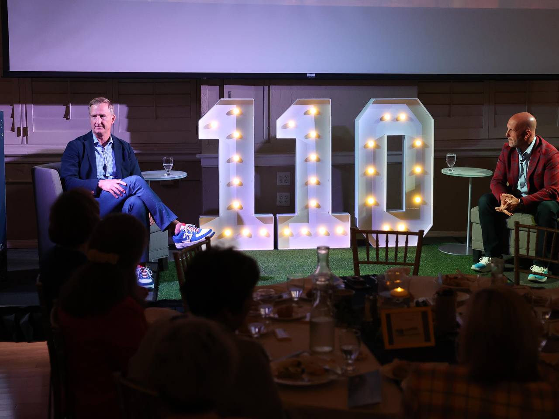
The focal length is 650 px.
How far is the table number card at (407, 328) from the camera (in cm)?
198.0
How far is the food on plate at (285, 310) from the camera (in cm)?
221.9
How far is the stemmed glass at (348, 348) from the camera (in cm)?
182.7
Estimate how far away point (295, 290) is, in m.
2.516
